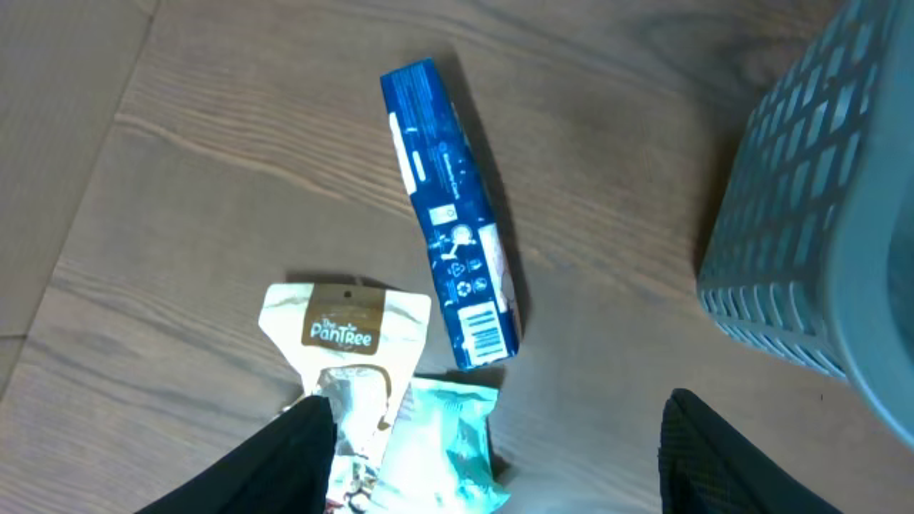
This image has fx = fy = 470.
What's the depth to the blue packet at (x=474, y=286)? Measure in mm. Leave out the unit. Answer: 382
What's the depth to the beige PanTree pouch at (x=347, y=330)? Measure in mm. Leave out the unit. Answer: 423
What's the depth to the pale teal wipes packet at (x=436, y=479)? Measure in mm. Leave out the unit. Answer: 402
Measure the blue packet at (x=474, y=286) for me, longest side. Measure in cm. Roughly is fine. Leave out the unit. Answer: 26
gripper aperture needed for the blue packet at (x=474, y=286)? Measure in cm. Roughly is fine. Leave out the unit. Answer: 6
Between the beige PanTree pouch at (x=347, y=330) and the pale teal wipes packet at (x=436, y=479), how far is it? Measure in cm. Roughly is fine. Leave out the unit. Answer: 15
